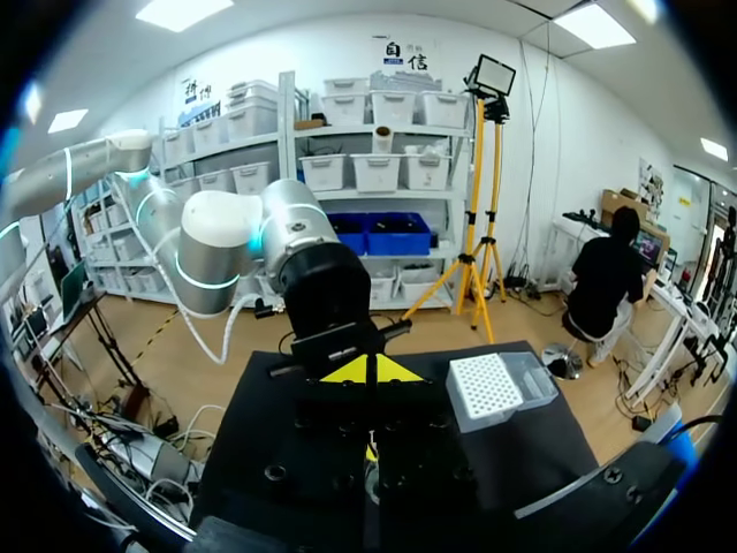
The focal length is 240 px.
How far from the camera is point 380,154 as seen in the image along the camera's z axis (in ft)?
4.124

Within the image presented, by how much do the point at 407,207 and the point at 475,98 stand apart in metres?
1.112

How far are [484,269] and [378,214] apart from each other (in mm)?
967

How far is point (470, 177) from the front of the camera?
1362 millimetres

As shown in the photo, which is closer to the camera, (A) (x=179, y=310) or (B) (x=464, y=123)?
(B) (x=464, y=123)

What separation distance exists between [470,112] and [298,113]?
1.174m

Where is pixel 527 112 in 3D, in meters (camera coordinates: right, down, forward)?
(1.432, -1.455, 1.558)

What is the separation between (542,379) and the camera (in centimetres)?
36.4

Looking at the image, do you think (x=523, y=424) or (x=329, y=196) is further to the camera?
(x=329, y=196)

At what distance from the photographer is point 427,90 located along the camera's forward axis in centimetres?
156.1

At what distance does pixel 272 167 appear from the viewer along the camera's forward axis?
1485 mm

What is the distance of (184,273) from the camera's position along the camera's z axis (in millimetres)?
241

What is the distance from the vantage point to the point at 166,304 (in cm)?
191.4

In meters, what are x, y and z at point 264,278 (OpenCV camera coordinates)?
(-0.848, 0.068, 1.758)

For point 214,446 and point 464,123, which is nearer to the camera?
point 214,446

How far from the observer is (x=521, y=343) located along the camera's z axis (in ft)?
1.699

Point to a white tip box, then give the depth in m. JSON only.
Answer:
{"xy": [495, 386], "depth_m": 0.342}

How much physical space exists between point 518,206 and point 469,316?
116.1cm
